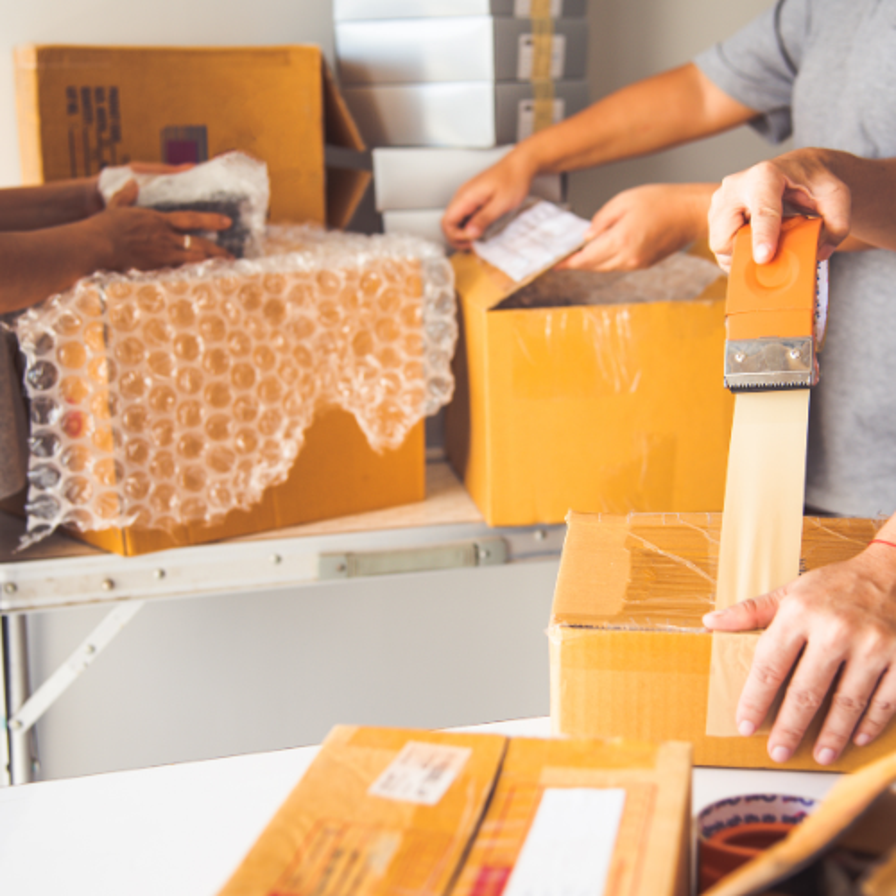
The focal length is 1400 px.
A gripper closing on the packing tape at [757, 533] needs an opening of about 5 centimetres.
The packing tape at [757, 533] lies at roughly 95 centimetres from the camera.
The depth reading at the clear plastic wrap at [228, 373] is 132 centimetres.
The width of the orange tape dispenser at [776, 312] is 7 centimetres.
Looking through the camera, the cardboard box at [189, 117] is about 146 centimetres away.
